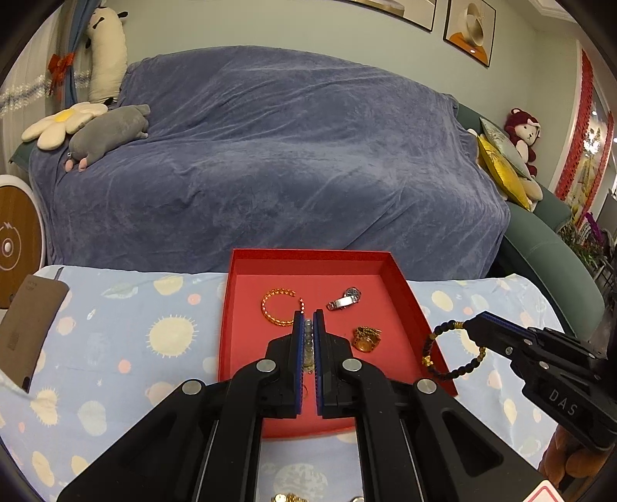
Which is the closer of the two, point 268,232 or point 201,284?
point 201,284

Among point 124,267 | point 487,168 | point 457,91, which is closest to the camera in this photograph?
point 124,267

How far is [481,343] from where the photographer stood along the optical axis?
12.5cm

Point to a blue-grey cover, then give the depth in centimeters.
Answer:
(270, 155), 74.7 centimeters

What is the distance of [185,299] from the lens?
0.294m

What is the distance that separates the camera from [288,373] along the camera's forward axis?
7.7 cm

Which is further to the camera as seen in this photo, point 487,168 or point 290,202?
point 487,168

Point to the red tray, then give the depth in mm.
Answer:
[228,309], 258 mm

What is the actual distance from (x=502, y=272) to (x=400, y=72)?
1.312 metres

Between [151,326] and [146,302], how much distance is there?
43 millimetres

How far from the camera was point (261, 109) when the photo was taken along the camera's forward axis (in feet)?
2.846

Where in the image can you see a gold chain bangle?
(276,305)

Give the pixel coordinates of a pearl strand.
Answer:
[307,340]

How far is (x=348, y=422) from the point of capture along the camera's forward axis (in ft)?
0.674

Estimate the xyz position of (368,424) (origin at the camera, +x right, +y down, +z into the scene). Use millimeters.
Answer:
(16, 44, 51)

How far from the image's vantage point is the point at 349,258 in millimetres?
356

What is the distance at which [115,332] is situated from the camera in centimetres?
22.5

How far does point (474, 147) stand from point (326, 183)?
110.3 cm

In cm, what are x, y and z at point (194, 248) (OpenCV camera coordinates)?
(-38.3, -3.6, 73.2)

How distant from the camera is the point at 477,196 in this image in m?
0.877

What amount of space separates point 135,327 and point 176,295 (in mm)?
77

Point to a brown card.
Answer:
[27,328]

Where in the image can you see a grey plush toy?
(108, 133)
